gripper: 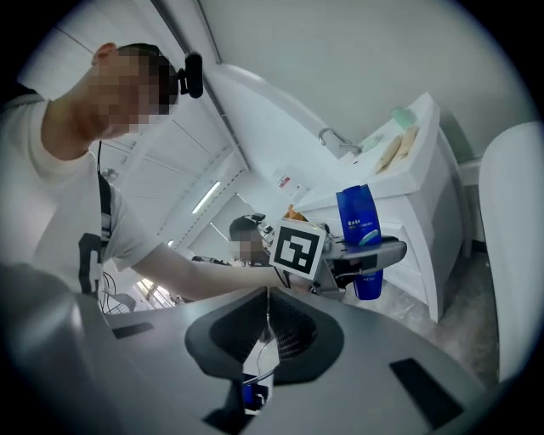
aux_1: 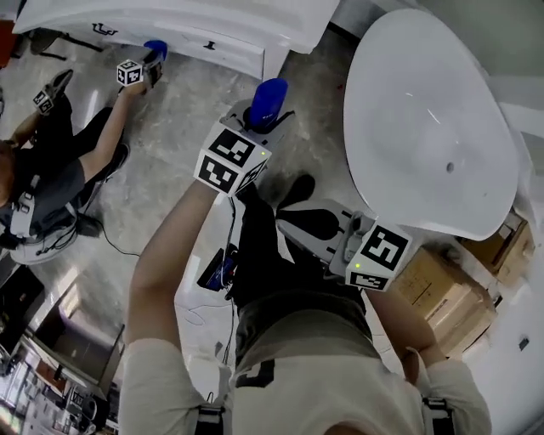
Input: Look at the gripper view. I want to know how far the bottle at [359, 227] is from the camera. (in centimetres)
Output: Around 16 centimetres
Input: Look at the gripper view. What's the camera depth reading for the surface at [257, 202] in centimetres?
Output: Around 477 centimetres
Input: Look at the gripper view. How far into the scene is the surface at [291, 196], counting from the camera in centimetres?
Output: Around 198 centimetres
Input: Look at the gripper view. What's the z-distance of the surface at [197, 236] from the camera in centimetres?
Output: Around 514 centimetres
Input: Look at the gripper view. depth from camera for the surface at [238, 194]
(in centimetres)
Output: Around 483 centimetres
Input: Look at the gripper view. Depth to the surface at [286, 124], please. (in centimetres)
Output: Around 104 centimetres
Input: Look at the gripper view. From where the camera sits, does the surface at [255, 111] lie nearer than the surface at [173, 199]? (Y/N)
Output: Y
